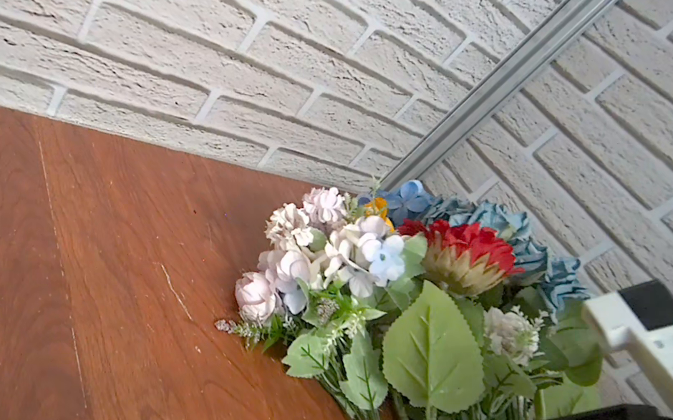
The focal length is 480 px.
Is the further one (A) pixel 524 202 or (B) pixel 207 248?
(A) pixel 524 202

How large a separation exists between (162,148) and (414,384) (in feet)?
1.055

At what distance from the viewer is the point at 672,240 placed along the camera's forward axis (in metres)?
0.696

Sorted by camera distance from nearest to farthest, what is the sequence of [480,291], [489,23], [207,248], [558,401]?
[207,248]
[480,291]
[558,401]
[489,23]

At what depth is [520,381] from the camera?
46.7cm

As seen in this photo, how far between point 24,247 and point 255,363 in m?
0.207

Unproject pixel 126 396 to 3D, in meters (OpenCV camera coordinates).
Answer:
(-0.138, 0.117, 0.297)

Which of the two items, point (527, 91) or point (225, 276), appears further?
point (527, 91)

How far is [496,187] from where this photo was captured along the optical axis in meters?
0.806

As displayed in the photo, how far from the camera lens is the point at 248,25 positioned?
492 millimetres

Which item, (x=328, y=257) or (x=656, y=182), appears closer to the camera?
(x=328, y=257)

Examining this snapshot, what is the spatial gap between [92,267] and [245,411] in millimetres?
156

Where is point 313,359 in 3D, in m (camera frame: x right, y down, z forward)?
(-0.024, 0.119, 0.426)

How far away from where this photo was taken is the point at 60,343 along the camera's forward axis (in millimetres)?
281

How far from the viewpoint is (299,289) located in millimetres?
415

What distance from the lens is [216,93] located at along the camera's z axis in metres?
0.533

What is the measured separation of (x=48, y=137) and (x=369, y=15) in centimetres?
37.5

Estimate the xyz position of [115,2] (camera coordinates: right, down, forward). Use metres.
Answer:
(-0.195, -0.175, 0.393)

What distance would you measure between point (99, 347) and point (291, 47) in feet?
1.226

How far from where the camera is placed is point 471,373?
444 mm

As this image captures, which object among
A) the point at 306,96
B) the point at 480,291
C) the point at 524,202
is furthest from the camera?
the point at 524,202

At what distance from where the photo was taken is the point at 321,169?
2.451ft

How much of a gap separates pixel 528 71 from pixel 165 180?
0.541m
